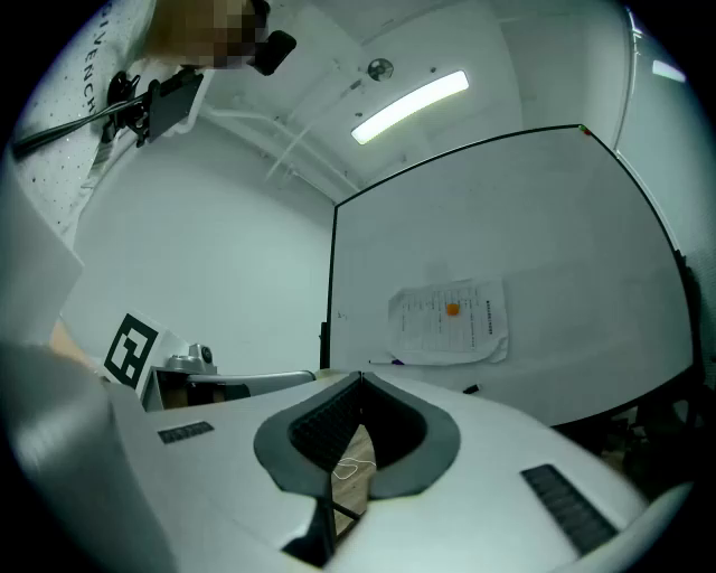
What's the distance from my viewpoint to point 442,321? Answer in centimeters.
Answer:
Somewhere near 40.7 cm.
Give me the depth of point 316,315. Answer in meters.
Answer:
2.184 m.
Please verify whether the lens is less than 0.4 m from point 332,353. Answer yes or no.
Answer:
no
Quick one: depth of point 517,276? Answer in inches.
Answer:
Close to 12.8 in.
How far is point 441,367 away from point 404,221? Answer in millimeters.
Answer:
Approximately 482 mm.
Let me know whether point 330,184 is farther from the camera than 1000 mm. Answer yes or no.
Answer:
yes
